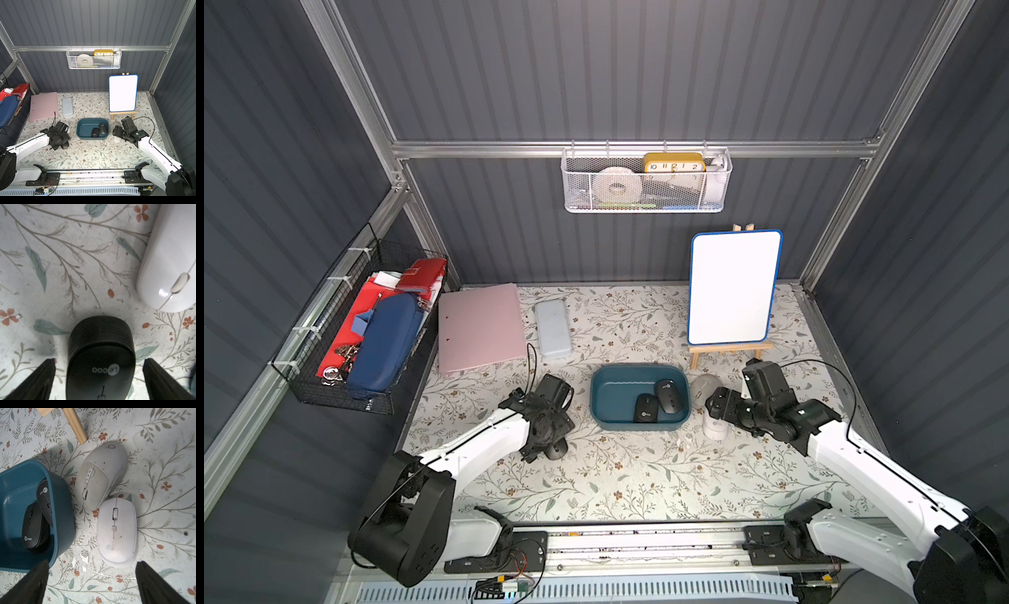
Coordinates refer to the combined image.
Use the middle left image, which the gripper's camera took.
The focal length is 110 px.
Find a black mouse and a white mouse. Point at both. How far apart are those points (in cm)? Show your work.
Black mouse: at (100, 366), depth: about 8.0 cm
White mouse: at (185, 260), depth: about 7.8 cm
Gap across the image: about 9.4 cm
Depth gap = 8.0 - 7.8 = 0.2 cm
Straight-line distance = sqrt(gap across the image^2 + depth gap^2) = sqrt(9.4^2 + 0.2^2) = 9.4 cm
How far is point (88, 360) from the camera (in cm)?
7.9
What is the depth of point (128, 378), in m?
0.090
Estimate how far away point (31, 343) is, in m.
0.100
